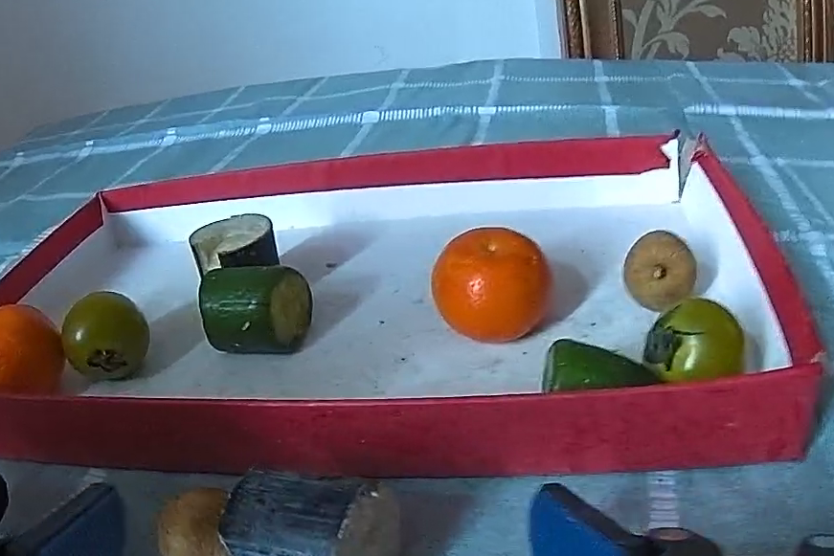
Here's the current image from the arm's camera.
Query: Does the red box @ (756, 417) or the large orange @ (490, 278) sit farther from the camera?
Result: the large orange
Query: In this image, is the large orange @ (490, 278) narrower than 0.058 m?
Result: yes
